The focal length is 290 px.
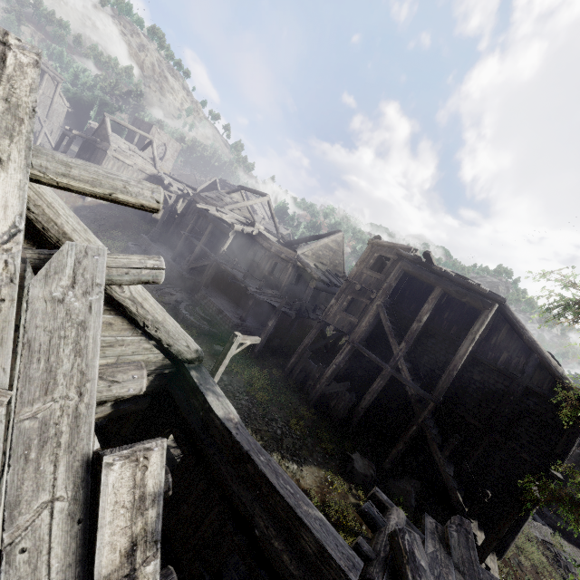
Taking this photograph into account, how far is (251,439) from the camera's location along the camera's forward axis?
184 inches

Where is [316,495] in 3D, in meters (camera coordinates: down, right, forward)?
(8.00, 1.04, 11.30)

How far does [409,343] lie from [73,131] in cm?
3713

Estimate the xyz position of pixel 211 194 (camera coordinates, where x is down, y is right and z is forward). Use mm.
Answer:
(-9365, -7679, 28406)

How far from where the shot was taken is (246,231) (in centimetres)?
2139

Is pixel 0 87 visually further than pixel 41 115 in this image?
No

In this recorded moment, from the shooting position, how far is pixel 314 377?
16672 millimetres

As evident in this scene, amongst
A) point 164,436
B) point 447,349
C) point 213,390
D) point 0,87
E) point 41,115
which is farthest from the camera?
point 41,115

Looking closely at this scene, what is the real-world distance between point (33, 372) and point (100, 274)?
66 centimetres

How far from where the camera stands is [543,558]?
597 inches

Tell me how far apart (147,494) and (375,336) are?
1686cm

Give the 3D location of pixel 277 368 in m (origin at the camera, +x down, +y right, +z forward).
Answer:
(4.87, -0.76, 18.00)

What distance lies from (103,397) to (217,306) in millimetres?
17433

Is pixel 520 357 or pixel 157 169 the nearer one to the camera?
pixel 520 357

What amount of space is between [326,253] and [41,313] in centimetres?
2219

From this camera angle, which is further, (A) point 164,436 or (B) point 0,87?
(A) point 164,436

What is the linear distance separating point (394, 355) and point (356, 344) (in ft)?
6.58

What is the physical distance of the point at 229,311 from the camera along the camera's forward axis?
19.6 metres

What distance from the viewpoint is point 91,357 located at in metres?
1.82

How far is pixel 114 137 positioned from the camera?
2988cm

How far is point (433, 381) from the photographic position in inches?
613

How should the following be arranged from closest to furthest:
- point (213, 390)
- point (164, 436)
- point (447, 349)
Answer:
point (213, 390) → point (164, 436) → point (447, 349)

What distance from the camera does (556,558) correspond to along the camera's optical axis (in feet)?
52.3
